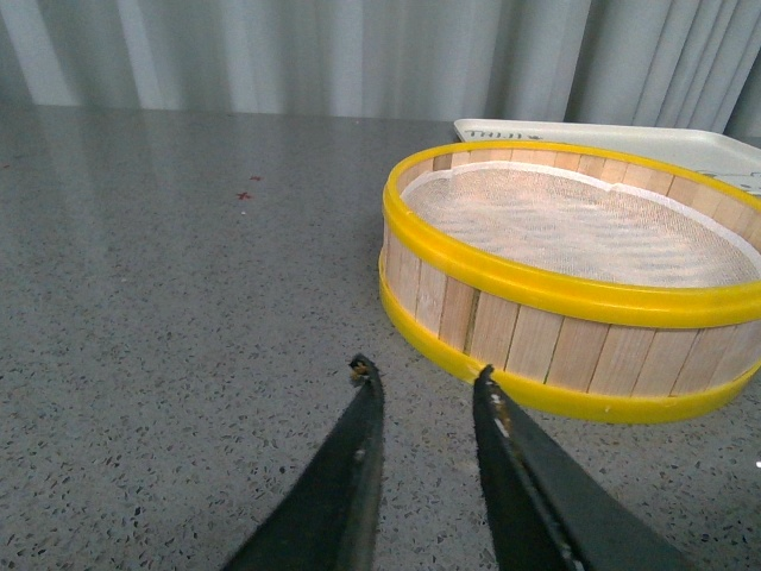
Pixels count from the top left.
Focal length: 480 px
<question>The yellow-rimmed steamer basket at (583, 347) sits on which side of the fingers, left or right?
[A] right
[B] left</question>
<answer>A</answer>
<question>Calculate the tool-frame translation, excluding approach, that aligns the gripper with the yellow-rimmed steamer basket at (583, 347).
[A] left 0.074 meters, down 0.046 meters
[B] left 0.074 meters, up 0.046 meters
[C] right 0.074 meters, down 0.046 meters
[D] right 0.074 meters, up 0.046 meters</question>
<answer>C</answer>
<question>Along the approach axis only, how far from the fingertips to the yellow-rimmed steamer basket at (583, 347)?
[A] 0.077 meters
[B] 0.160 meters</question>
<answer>A</answer>
